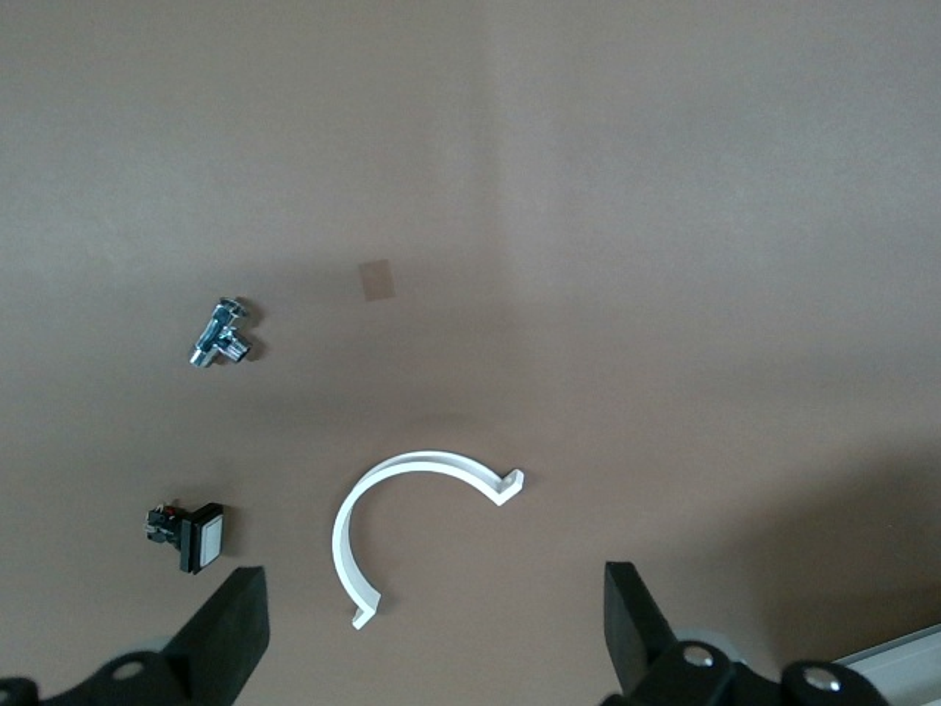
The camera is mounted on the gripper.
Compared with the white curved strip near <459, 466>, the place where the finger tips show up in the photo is lower.
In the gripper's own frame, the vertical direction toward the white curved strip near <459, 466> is down.
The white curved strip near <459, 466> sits 29cm from the gripper's fingertips.
